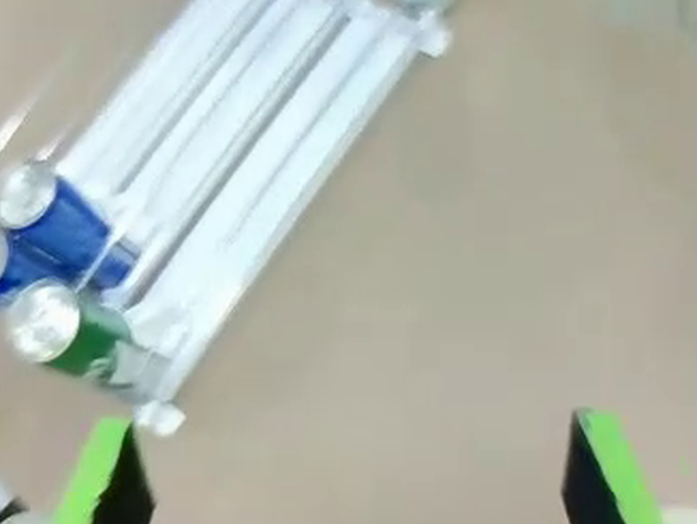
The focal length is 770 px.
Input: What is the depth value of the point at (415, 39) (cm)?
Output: The depth is 60.7 centimeters.
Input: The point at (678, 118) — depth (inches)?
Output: Maybe 21.4 inches.
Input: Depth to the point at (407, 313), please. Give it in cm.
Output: It's 54.8 centimeters away.
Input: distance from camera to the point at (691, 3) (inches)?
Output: 60.8 inches from the camera.
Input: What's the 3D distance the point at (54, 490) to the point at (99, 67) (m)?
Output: I'd say 0.378 meters.
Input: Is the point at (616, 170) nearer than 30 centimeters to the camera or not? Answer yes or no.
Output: no
